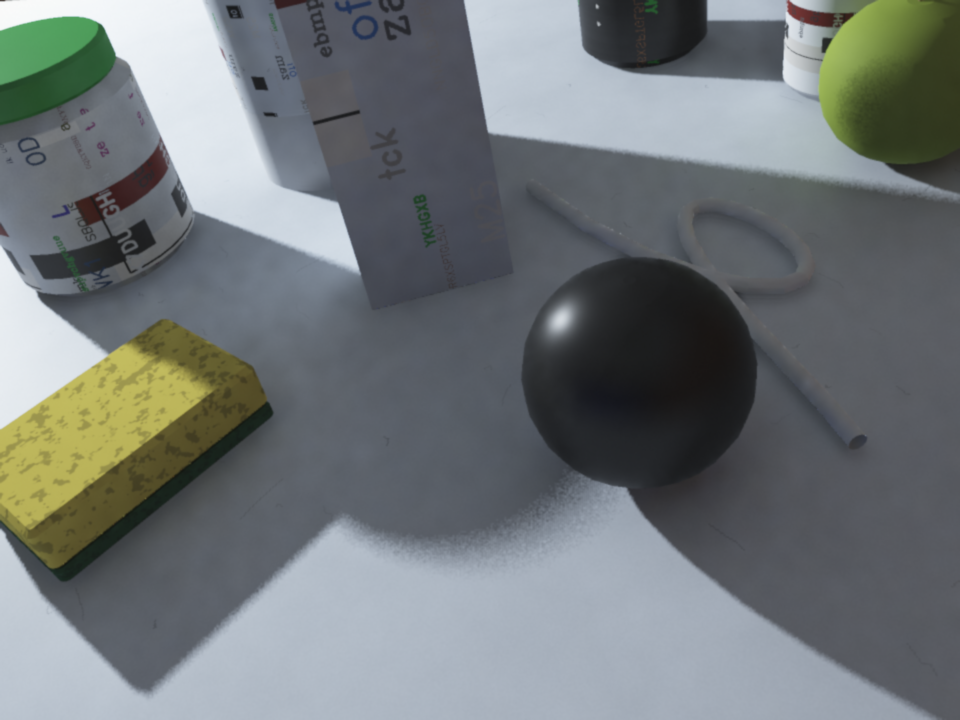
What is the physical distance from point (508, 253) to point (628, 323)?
0.13 metres

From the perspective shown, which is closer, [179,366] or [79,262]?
[179,366]

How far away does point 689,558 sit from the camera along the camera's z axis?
253 mm

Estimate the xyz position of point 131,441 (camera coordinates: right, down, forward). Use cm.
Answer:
(-11.2, 2.6, 29.2)

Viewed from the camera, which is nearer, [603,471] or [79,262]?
[603,471]

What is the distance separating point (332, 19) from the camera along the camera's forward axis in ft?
0.95

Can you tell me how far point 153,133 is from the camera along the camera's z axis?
402 mm

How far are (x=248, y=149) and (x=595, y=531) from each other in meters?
0.33

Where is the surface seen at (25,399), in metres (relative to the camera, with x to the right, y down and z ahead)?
(-0.180, 0.016, 0.360)

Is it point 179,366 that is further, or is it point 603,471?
point 179,366

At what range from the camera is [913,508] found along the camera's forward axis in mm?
252

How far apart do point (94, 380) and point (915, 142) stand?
1.042 ft

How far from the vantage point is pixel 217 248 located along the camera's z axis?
16.63 inches

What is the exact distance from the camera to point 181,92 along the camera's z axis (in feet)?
1.88

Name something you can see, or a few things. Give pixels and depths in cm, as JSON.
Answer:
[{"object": "ball", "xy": [639, 372], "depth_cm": 23.1}]

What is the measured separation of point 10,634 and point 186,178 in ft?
0.90

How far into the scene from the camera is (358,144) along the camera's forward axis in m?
0.32

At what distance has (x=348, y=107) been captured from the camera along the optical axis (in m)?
0.31
